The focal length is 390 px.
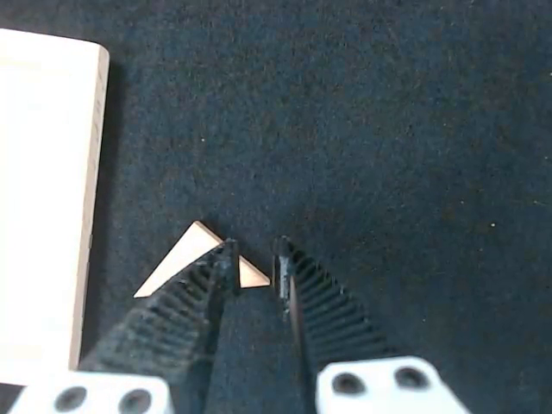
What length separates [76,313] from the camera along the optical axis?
14.5 centimetres

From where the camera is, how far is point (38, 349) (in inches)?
5.67

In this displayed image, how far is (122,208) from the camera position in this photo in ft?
0.490

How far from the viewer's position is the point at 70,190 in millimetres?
143

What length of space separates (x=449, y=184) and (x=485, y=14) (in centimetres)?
6.7

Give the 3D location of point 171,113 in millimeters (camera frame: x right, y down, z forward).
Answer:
(-38, -33, 148)

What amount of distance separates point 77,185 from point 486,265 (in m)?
0.160

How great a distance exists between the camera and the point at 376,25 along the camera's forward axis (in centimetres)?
15.0

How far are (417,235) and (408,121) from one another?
0.045 meters

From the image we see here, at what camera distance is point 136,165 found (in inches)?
5.85

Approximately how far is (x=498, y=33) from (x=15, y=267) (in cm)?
20.3

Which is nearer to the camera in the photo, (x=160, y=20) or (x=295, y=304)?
(x=295, y=304)

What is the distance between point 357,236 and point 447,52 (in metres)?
0.079

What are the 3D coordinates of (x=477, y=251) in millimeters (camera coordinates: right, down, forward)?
(82, 20, 157)

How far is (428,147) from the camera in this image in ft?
0.504

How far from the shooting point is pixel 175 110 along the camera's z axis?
0.485 feet

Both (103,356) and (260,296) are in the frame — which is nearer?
(103,356)

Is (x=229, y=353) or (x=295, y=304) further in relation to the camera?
(x=229, y=353)

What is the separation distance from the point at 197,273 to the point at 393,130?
9.3cm

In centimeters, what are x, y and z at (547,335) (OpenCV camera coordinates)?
(11.4, 5.5, 16.1)

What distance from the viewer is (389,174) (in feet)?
0.503
